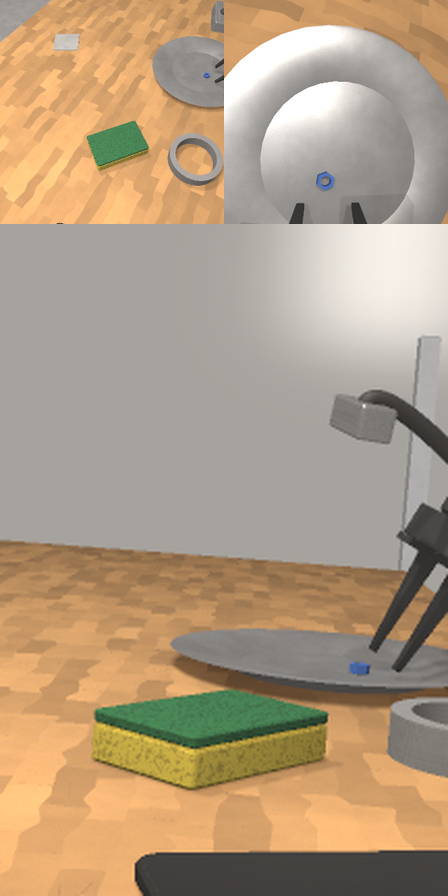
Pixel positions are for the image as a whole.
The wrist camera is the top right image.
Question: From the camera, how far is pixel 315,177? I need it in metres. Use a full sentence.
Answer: From where the picture was taken, pixel 315,177 is about 0.160 metres away.

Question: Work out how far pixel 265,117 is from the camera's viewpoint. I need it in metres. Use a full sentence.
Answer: Pixel 265,117 has a depth from the camera of 0.158 metres.

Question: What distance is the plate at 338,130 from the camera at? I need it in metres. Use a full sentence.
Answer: The plate at 338,130 is at a depth of 0.170 metres.

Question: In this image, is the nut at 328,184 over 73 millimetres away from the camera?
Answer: Yes

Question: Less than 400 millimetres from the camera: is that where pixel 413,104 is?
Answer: Yes

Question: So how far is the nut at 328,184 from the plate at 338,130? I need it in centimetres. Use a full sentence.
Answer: The vector from the nut at 328,184 to the plate at 338,130 has a length of 4.5 centimetres.

